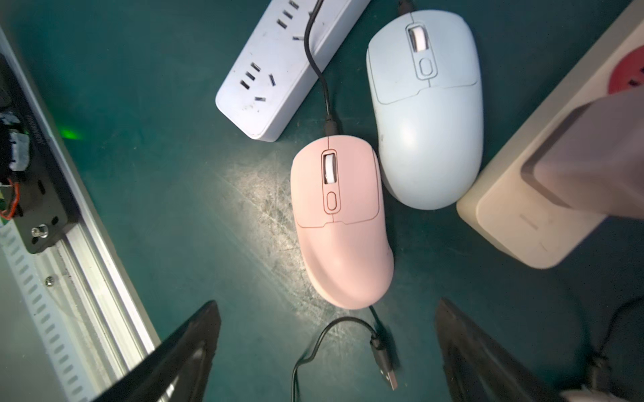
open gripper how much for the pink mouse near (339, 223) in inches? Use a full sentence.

The physical width of the pink mouse near (339, 223) comes out to 2.1 inches.

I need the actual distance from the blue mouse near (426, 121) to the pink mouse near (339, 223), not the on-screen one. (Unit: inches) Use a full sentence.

Taking depth into account, the blue mouse near (426, 121) and the pink mouse near (339, 223) are 2.8 inches apart.

